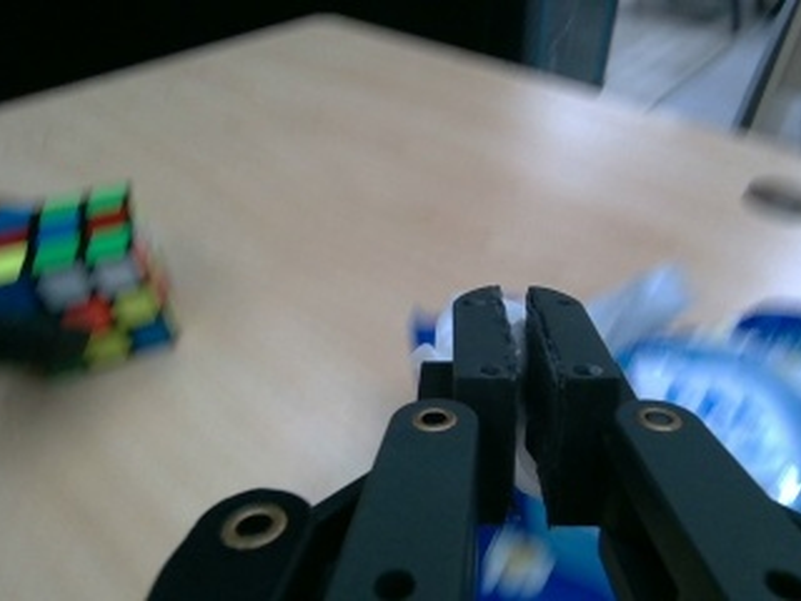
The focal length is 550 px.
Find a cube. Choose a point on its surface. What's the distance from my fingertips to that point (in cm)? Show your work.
Where the fingertips would meet: pixel (511, 332), depth ≈ 11.2 cm
Cube: pixel (71, 274), depth ≈ 21.4 cm
Ahead = object depth - fingertip depth = 21.4 - 11.2 = 10.2 cm
Right of the fingertips ≈ -16.6 cm
Down from the fingertips ≈ -1.7 cm
Distance = √(ahead² + right² + down²) = √(10.2² + (-16.6)² + (-1.7)²) = 19.6 cm
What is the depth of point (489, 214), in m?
0.347
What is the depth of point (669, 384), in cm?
20.3
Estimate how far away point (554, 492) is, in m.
0.077
